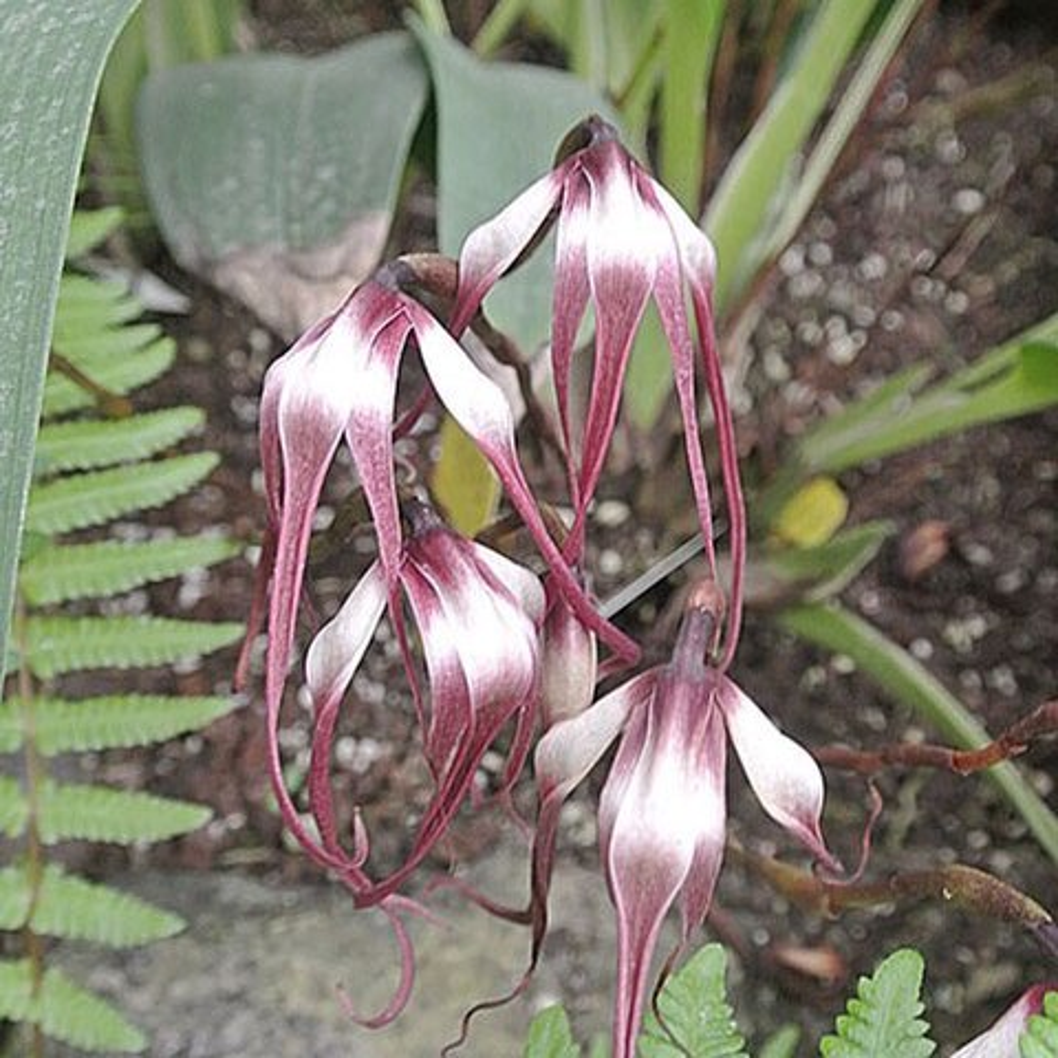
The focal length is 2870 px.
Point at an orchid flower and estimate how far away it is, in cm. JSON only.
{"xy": [620, 289], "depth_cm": 46.1}
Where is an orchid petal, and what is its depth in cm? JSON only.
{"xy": [336, 679], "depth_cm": 46.9}
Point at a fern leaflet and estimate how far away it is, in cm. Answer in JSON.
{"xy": [113, 567], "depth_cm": 67.7}
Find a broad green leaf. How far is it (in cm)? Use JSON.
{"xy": [499, 159], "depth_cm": 69.9}
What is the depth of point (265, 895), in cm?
75.5
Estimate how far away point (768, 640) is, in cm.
84.6
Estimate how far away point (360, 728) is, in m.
0.809
